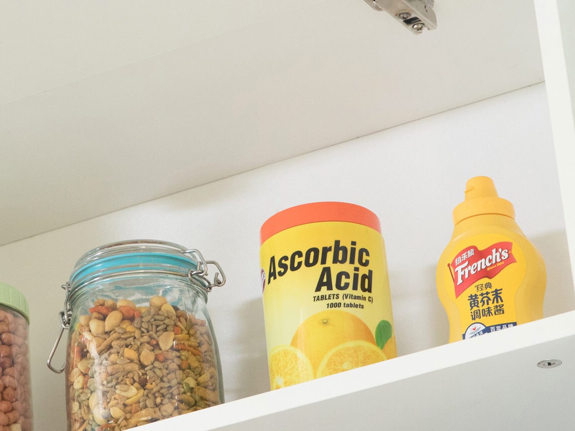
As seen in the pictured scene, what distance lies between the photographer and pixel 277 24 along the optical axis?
4.33ft

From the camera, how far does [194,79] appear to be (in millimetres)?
1384

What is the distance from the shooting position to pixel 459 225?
4.19ft

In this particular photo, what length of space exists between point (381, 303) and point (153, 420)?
0.20 meters

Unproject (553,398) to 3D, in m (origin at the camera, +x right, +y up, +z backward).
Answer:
(0.19, -0.13, -1.19)

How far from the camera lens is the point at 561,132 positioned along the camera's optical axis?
113 cm

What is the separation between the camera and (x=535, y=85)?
1.44 meters

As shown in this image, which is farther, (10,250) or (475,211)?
(10,250)

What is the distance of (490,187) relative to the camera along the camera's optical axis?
1.28 meters

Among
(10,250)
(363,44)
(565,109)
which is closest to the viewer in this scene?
(565,109)

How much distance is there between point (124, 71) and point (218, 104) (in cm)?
11

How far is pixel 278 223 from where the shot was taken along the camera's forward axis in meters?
1.31

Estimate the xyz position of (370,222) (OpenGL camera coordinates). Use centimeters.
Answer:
(7, -1, -132)

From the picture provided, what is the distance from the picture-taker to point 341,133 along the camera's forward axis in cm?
150

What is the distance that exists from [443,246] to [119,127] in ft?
1.01

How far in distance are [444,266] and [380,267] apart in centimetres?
6

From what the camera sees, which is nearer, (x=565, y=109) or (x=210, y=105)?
(x=565, y=109)

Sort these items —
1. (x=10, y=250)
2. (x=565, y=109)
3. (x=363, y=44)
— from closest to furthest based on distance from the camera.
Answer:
1. (x=565, y=109)
2. (x=363, y=44)
3. (x=10, y=250)

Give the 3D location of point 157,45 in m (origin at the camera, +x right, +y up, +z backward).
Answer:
(-0.11, 0.14, -1.31)

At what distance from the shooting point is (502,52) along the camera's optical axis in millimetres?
1385

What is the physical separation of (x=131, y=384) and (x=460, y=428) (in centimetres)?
26

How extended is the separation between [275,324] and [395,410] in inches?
5.7
